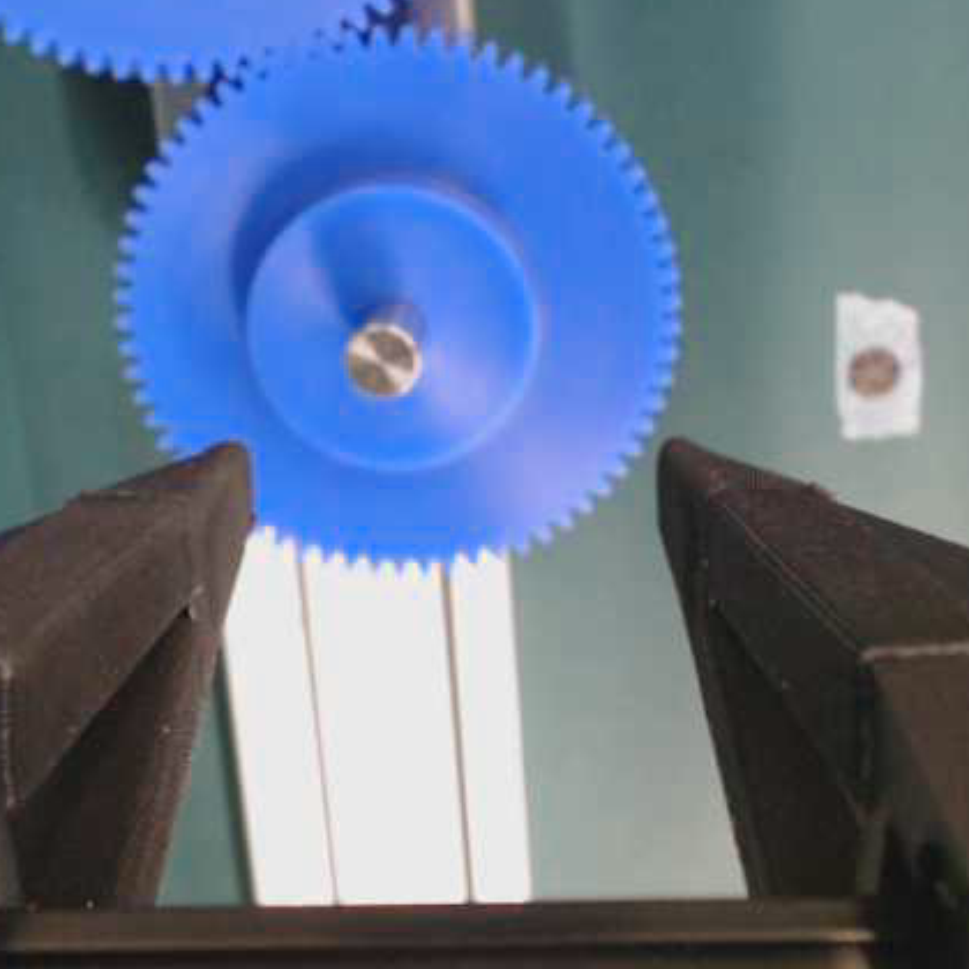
Would you mind estimating how wide the grey pin is, in centimetres? Round it.
Answer: 1 cm
i need the depth for the grey pin
In centimetres, please. Round it.
Answer: 24 cm
